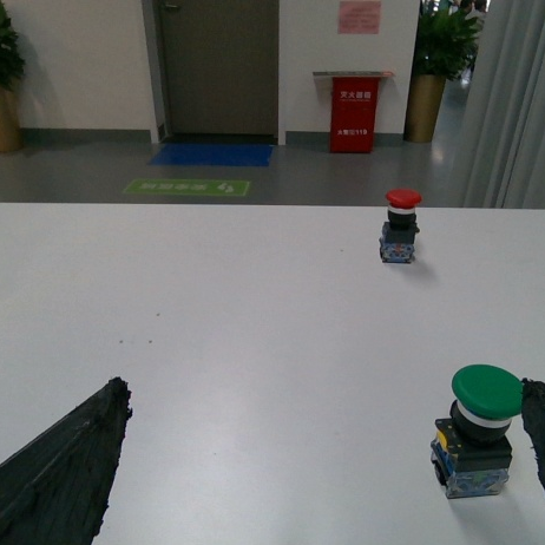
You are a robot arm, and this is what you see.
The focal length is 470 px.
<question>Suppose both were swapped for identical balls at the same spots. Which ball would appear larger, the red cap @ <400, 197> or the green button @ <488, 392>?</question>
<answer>the green button</answer>
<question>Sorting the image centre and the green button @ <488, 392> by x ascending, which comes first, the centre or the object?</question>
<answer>the centre</answer>
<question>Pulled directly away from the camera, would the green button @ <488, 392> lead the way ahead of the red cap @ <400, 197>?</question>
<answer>no</answer>
